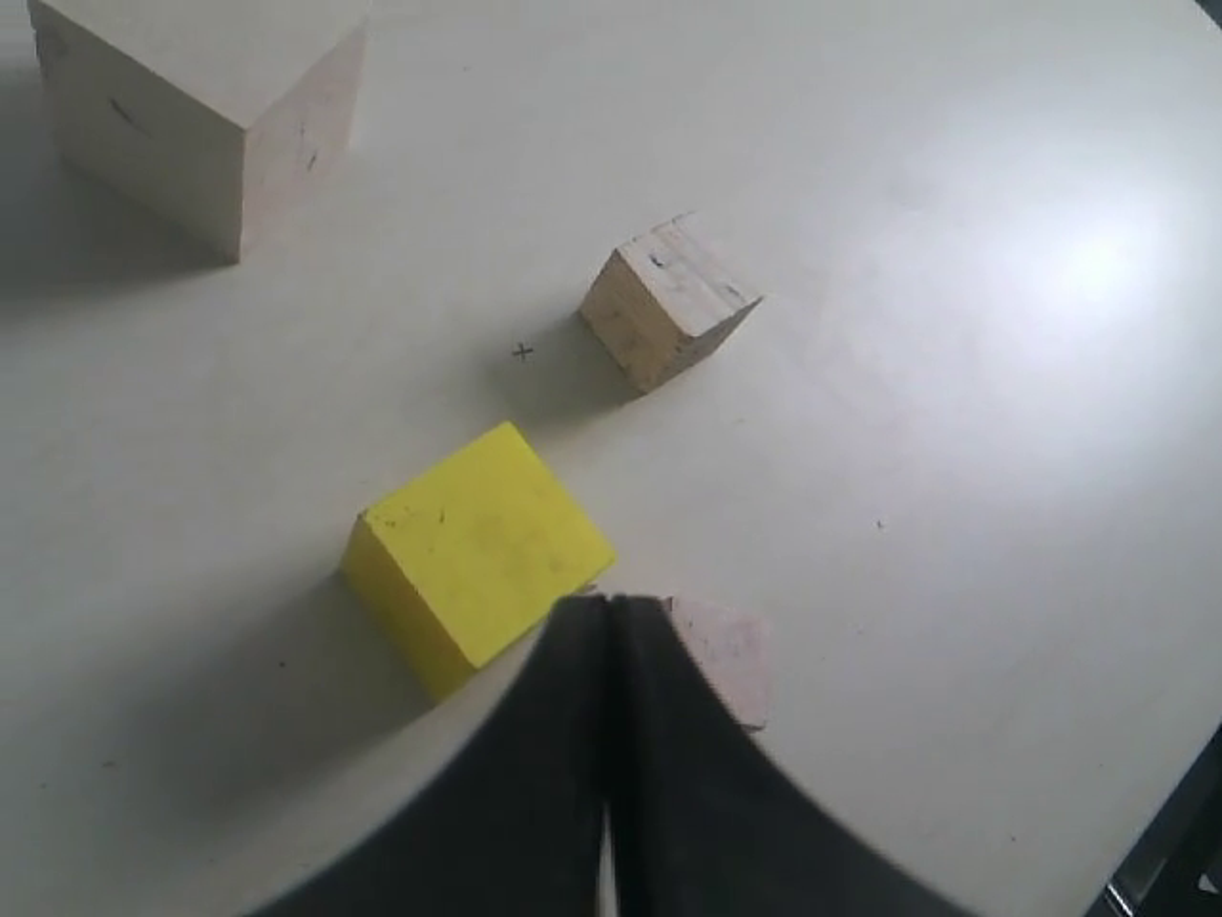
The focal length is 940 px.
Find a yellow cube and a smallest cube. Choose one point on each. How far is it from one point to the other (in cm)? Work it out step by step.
Yellow cube: at (461, 558), depth ≈ 29.0 cm
Smallest cube: at (663, 304), depth ≈ 37.9 cm
Offset in the image plane ≈ 11.2 cm
Depth offset = 37.9 − 29.0 = 8.9 cm
Total distance = √(offset in the image plane² + depth offset²) = √(11.2² + 8.9²) = 14.3 cm
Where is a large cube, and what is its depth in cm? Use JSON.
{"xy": [210, 106], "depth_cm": 31.0}
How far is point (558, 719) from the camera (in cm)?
8.5
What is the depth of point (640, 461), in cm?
40.1
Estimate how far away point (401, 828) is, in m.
0.068
